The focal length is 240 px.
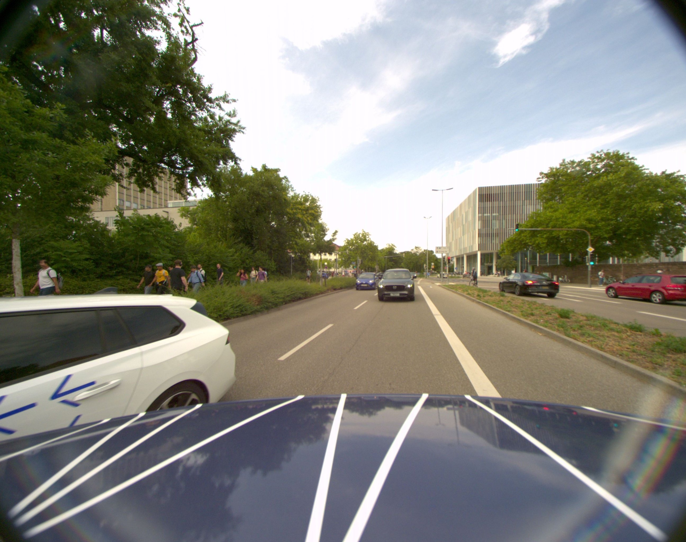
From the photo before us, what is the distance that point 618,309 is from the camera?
10393 millimetres

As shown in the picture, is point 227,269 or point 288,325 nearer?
point 288,325

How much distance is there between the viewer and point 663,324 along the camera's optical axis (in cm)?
757

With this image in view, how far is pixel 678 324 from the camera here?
25.0ft

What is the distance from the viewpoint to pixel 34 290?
7992 millimetres

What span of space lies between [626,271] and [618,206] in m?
9.56

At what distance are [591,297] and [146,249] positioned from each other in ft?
83.6

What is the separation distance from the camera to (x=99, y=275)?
32.5ft

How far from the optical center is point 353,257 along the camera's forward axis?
61882 mm

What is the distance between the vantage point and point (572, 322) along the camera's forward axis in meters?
7.10

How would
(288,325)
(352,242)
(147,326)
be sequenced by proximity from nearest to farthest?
1. (147,326)
2. (288,325)
3. (352,242)

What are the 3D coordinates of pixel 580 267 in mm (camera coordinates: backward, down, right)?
(-29357, -737, 28787)

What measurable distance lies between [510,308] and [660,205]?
2807 cm

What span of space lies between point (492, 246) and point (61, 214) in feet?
285

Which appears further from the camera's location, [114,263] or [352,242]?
[352,242]

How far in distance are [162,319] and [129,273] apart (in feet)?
39.1

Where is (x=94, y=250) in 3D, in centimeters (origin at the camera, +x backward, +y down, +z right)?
(-1042, -101, -1083)

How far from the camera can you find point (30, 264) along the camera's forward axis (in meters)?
8.10

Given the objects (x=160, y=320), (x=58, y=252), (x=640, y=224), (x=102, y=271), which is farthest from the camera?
(x=640, y=224)

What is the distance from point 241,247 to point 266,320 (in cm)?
1310

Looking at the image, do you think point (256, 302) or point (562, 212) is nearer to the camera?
point (256, 302)

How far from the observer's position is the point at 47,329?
158 centimetres

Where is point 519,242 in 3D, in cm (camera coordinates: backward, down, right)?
(-3309, -435, 2401)
